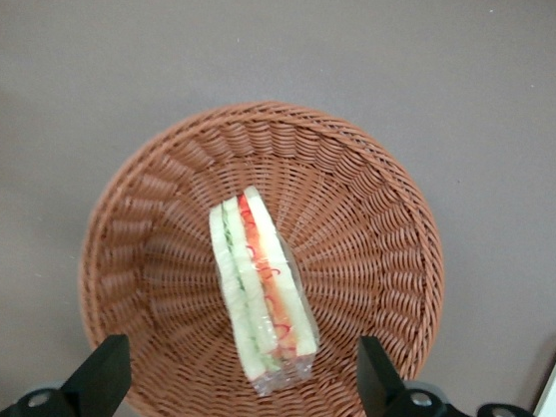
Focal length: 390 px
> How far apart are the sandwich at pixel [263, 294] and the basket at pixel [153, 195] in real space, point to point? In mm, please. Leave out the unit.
137
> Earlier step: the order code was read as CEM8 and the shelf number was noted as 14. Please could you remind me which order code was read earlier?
CEM8
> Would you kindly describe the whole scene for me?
A sandwich in clear wrapping, with white bread and a colourful filling, lies inside a round woven basket. The basket rests on a plain, smooth surface. Two dark gripper fingers reach in from the bottom of the view.
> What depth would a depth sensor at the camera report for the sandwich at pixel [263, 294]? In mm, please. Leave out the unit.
258
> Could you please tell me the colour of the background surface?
Grey
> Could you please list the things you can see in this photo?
I can see a round woven basket, a wrapped sandwich, two black gripper fingers and a plain surface underneath.
